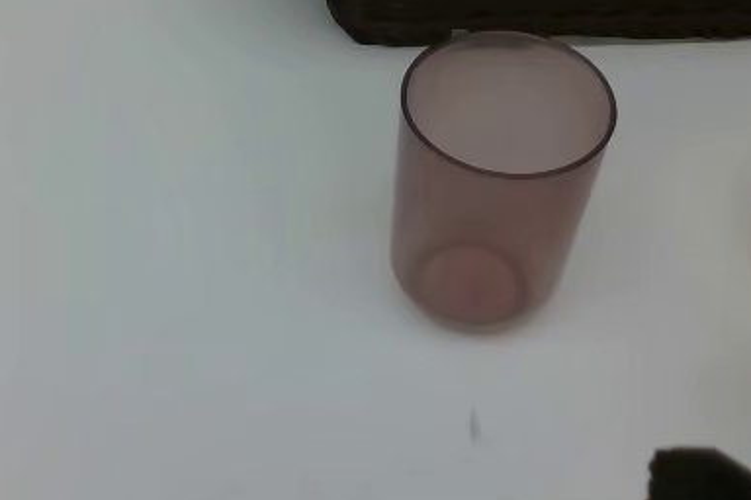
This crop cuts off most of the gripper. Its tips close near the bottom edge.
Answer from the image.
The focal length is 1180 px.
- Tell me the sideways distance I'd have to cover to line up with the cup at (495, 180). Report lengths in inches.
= right 2.8
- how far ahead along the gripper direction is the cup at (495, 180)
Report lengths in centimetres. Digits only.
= 23.6
